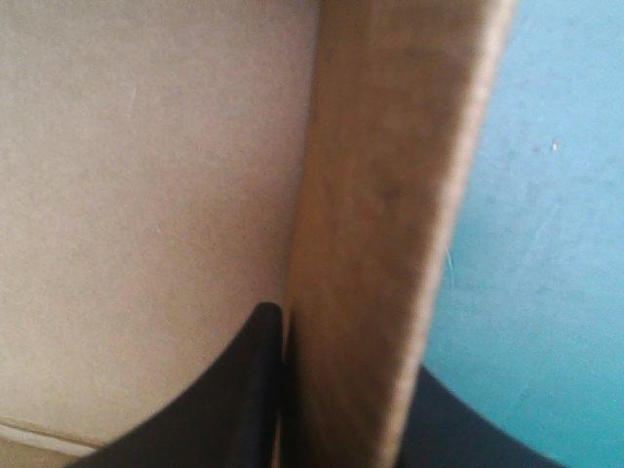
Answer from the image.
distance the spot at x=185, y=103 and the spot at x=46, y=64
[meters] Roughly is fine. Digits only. 0.05
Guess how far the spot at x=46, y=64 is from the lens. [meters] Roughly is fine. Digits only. 0.15
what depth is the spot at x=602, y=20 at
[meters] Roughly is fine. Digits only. 0.14
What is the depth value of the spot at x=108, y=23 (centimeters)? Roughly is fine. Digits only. 15
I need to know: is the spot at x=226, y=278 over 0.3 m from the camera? no
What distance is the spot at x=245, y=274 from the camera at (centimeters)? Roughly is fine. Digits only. 16
